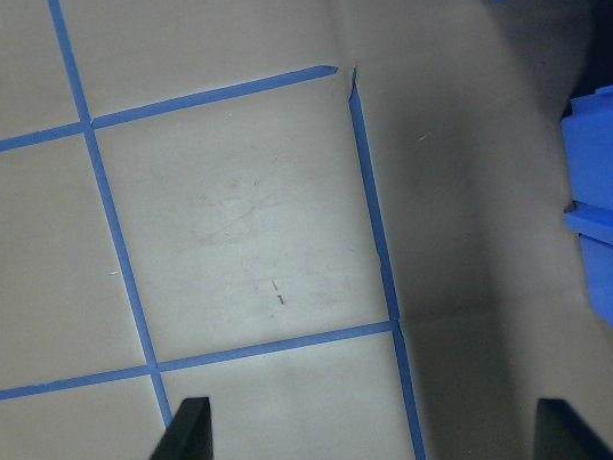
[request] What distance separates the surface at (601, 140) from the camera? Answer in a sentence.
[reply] Seen from the camera, the surface at (601, 140) lies at a depth of 37.6 cm.
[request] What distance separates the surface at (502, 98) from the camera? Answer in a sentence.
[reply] Seen from the camera, the surface at (502, 98) lies at a depth of 45.0 cm.
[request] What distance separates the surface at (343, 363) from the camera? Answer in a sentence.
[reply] Seen from the camera, the surface at (343, 363) lies at a depth of 50.1 cm.
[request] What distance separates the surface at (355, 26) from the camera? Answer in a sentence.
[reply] Seen from the camera, the surface at (355, 26) lies at a depth of 45.2 cm.
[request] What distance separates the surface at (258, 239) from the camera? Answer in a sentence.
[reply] Seen from the camera, the surface at (258, 239) lies at a depth of 48.9 cm.
